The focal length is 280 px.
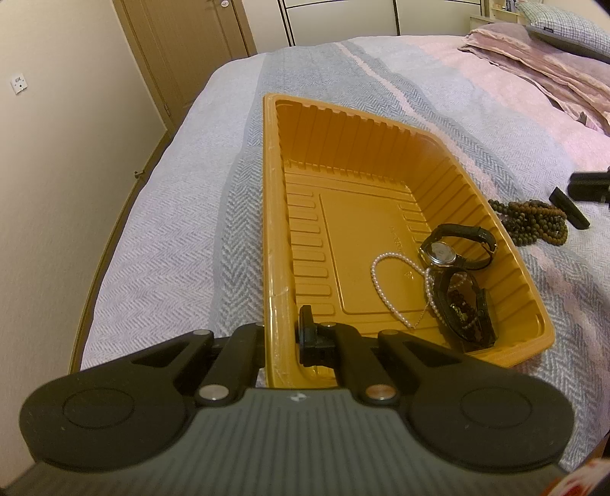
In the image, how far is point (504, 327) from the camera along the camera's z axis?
7.09 inches

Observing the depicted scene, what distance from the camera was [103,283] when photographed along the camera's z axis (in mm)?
298

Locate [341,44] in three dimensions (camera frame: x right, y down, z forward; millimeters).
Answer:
(197, -850, 1004)

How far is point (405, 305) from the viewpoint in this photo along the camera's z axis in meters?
0.22

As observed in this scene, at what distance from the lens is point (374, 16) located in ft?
5.49

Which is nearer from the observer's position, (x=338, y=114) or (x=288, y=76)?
(x=338, y=114)

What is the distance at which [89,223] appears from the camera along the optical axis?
3.955 ft

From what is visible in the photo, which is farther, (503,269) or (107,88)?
(107,88)

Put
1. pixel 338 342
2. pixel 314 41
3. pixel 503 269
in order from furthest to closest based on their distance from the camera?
1. pixel 314 41
2. pixel 503 269
3. pixel 338 342

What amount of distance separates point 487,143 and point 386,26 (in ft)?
7.02

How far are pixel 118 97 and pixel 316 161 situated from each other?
1.89 metres

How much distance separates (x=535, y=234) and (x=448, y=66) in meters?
0.70

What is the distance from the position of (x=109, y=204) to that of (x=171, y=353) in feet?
5.59

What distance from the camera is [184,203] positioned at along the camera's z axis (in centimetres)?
35.6

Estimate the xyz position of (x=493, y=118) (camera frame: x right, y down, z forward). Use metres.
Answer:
(0.386, -0.241, 0.418)

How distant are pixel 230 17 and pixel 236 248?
2118 millimetres

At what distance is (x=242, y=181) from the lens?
0.36 meters

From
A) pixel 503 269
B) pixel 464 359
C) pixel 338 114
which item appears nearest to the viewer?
pixel 464 359

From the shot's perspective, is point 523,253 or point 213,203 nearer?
point 523,253

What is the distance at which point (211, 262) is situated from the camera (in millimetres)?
280

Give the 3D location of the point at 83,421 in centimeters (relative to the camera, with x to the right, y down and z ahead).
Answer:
(-4.7, 3.9, 3.9)

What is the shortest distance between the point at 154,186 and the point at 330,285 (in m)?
0.34

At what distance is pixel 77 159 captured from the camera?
1113 mm
